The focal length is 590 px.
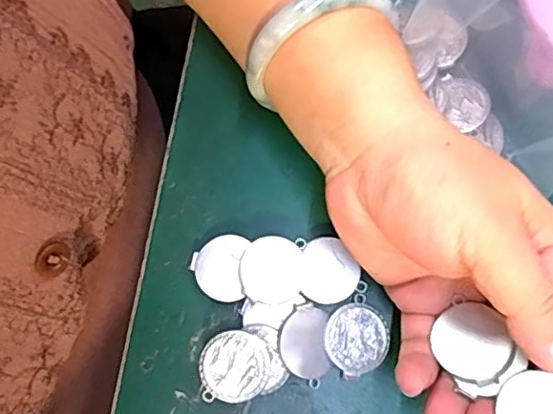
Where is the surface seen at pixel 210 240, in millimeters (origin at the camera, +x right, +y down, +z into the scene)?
(-30, 15, 266)

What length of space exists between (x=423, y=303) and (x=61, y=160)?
0.482 feet

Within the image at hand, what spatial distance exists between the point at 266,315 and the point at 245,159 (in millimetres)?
74

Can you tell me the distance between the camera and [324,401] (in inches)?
9.97

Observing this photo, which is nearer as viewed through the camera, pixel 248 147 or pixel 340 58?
pixel 340 58

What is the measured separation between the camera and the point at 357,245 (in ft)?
0.754

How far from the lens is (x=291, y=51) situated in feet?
0.745

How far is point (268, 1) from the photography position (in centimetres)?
23.1

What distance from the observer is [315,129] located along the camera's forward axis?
228 mm

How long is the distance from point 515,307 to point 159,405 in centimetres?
15.3

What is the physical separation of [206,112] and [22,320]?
126mm

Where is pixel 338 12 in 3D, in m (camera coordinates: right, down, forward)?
(0.024, -0.074, 0.221)

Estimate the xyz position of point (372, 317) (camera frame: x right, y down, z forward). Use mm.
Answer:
(42, 48, 255)

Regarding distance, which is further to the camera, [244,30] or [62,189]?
[244,30]

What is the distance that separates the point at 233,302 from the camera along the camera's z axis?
26.0cm

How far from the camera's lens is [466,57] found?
283mm

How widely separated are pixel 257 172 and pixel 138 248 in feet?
0.275

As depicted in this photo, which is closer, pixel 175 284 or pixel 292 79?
pixel 292 79

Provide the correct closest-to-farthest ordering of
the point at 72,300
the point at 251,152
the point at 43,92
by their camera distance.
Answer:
the point at 43,92
the point at 72,300
the point at 251,152

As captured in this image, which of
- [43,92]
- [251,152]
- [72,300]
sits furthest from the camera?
[251,152]

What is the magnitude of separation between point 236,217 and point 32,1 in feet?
0.406

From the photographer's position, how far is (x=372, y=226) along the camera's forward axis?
22.0 centimetres

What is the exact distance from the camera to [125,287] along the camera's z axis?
0.311m
